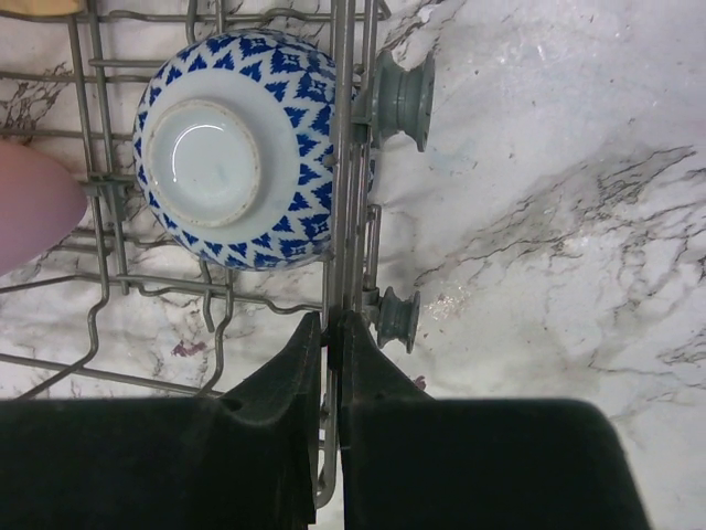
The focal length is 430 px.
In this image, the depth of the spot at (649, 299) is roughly 20.7 centimetres.
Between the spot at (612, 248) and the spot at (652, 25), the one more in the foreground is the spot at (652, 25).
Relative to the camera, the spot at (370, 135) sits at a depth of 15.1 centimetres.
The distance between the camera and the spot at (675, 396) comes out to 21.8 centimetres.
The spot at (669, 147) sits 18.7 centimetres from the camera.
